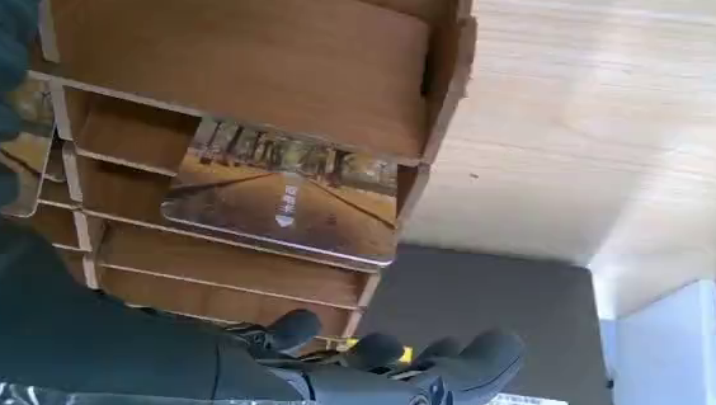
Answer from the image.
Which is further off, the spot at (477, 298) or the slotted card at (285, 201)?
spot at (477, 298)

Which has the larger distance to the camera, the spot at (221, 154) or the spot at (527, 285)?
spot at (527, 285)

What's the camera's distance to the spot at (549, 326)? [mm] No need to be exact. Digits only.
414

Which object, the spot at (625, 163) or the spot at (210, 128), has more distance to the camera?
spot at (625, 163)

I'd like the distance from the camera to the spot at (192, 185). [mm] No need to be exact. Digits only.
130

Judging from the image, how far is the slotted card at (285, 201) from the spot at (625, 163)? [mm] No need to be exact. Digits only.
239

